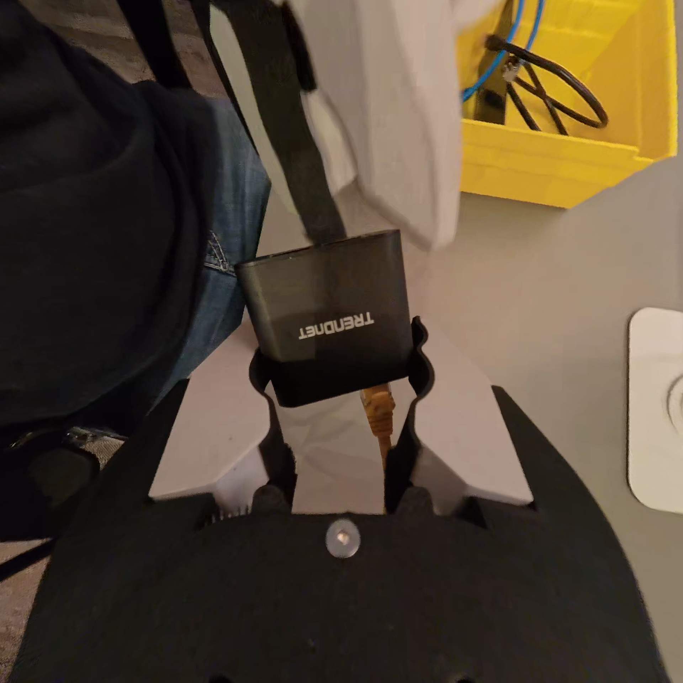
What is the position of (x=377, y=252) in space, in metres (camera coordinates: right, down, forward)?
(0.011, -0.027, 0.088)

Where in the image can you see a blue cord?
[501,55]

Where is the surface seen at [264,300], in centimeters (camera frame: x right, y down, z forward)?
(-2.4, -1.3, 8.8)

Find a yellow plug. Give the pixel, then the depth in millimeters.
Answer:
(377, 408), 110 millimeters

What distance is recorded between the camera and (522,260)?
0.352m

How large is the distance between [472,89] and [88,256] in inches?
16.16

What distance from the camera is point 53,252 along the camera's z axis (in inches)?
7.91

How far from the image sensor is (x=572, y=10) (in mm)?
320

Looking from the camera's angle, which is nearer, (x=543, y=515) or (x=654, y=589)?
(x=543, y=515)

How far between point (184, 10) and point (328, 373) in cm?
189.5

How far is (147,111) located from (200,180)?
7.6 centimetres

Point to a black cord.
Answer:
(547, 93)

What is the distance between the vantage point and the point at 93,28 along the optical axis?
3.891 ft

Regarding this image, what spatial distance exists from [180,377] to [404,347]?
318mm

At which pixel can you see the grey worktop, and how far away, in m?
(517, 277), 0.348 m

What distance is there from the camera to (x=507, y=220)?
1.177 ft

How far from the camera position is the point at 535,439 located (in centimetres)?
7.2

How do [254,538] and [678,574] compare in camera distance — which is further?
[678,574]

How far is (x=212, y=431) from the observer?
7.3 centimetres

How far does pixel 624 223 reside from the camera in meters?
0.363

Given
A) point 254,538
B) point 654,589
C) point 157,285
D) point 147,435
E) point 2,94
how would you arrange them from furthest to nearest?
1. point 654,589
2. point 157,285
3. point 2,94
4. point 147,435
5. point 254,538

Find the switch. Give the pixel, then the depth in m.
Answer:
[325,303], 0.091 m
